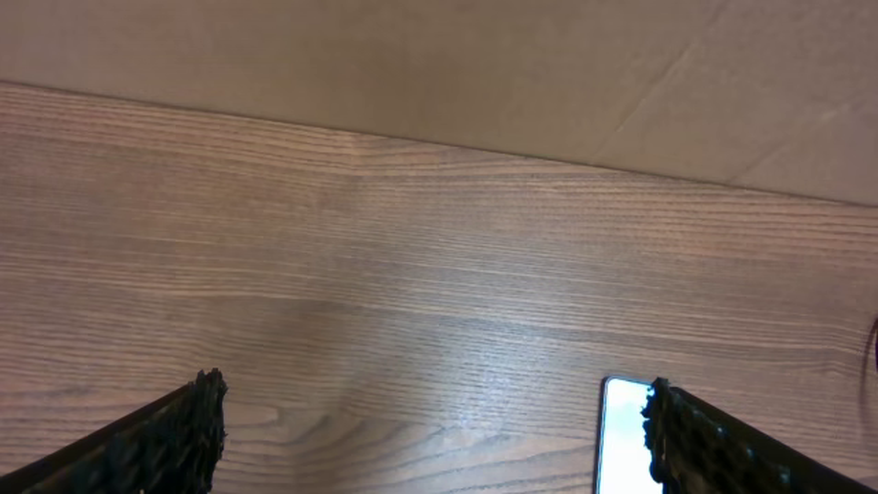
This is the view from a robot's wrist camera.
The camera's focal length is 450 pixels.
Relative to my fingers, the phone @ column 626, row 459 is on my right.
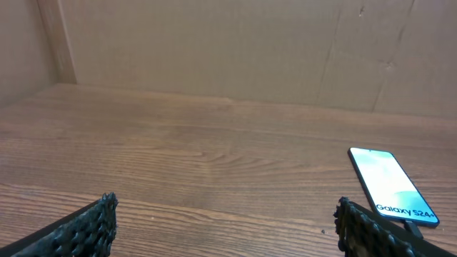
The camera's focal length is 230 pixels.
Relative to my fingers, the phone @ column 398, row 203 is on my right.
